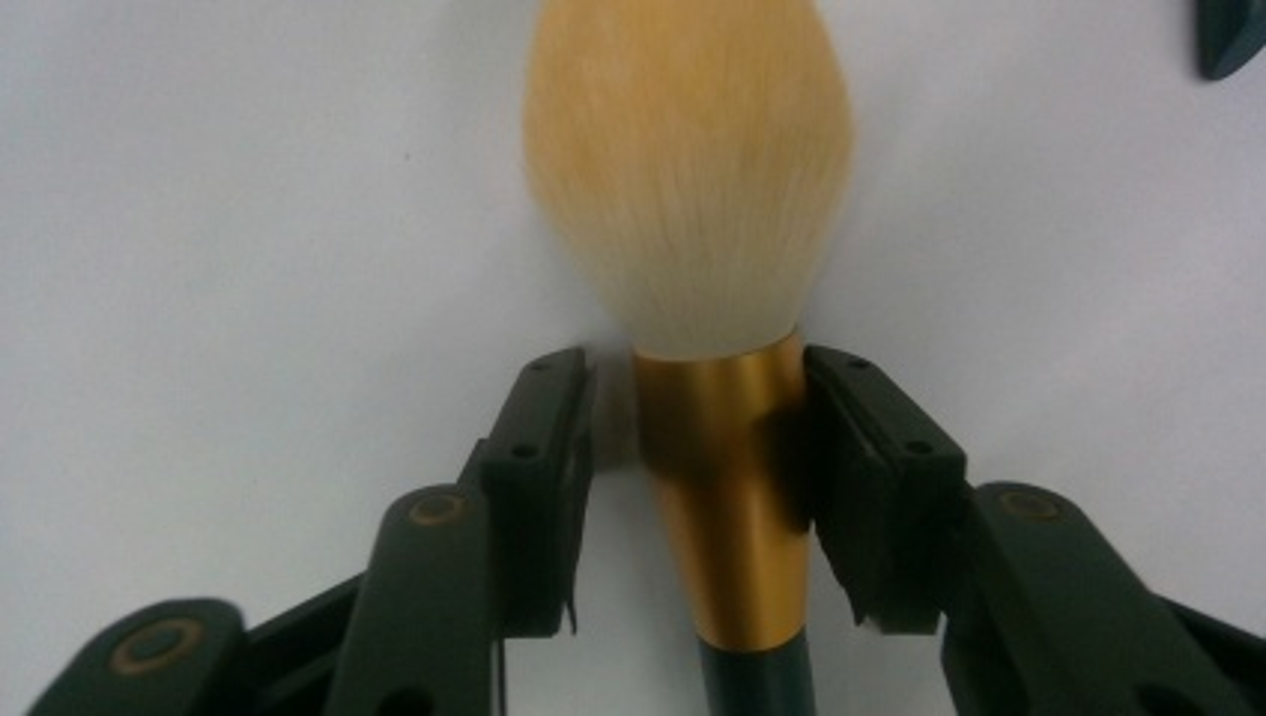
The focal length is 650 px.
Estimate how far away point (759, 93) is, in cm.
5.6
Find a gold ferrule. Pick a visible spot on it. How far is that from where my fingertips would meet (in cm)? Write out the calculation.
Where the fingertips would meet: pixel (689, 401), depth ~ 11.4 cm
Gold ferrule: pixel (718, 407), depth ~ 7.2 cm
Ahead = object depth - fingertip depth = 7.2 - 11.4 = -4.2 cm
Right of the fingertips ~ 0.0 cm
Down from the fingertips ~ -0.2 cm
Total distance = sqrt(ahead**2 + right**2 + down**2) = sqrt((-4.2)**2 + 0.0**2 + (-0.2)**2) = 4.2 cm
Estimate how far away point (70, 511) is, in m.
0.11
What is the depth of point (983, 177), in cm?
10.3
